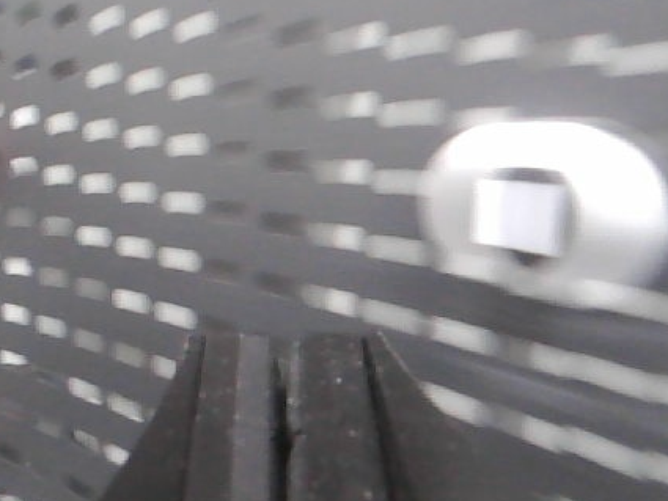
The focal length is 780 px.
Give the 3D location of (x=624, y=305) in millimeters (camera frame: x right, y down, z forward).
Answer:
(62, 11, 174)

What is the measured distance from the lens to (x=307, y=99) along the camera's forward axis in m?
0.199

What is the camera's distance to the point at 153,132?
223 mm

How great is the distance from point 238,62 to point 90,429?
0.419ft

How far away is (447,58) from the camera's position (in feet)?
0.596

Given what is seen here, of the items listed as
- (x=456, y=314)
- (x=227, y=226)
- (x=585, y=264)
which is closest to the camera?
(x=585, y=264)

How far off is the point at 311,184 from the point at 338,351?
10.3 centimetres

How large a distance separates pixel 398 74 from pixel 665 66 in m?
0.058

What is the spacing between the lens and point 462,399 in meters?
0.194

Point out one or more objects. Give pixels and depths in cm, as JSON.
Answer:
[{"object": "white oval switch plate", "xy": [550, 215], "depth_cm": 15.9}]

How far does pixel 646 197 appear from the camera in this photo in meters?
0.159

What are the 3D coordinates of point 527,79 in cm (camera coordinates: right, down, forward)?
(4.3, -3.8, 17.6)

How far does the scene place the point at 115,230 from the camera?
234 millimetres

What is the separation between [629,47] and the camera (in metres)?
0.166

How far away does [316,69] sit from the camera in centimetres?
19.7

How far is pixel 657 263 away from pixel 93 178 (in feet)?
0.519

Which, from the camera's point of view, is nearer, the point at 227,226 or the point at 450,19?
the point at 450,19
